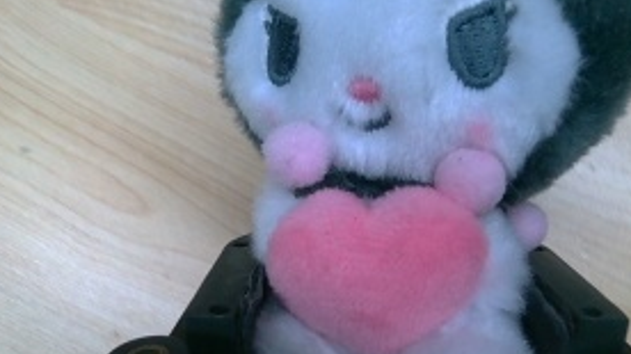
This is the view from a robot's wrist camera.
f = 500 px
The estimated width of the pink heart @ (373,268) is 2.4 cm.
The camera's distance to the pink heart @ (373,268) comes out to 6.1 cm.
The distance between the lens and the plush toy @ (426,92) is 6.1 cm.
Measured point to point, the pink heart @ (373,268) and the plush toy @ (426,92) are 2.3 cm apart.
